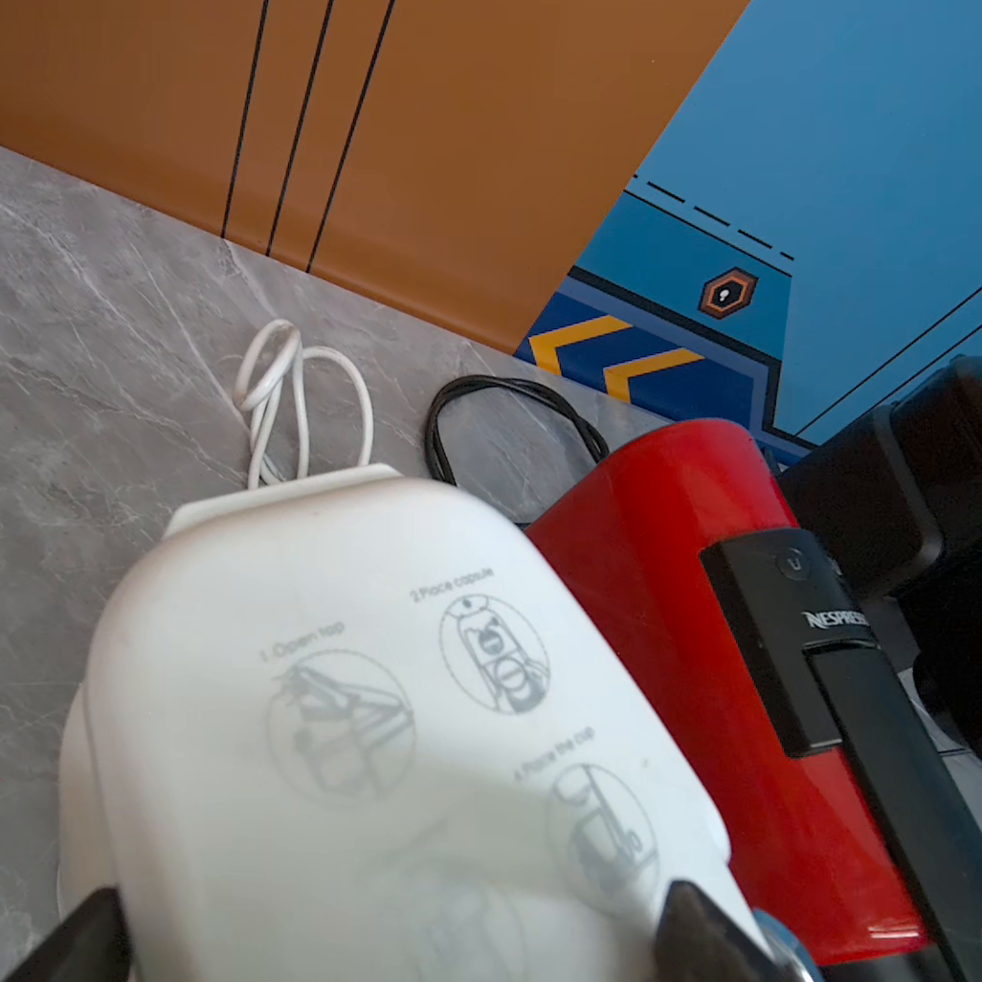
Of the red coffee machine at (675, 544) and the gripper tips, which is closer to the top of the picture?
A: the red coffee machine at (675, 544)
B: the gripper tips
A
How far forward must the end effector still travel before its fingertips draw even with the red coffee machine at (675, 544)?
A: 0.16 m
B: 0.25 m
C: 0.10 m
A
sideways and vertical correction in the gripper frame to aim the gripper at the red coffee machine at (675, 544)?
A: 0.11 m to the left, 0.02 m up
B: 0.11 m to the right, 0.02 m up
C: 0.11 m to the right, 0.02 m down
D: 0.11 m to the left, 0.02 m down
C
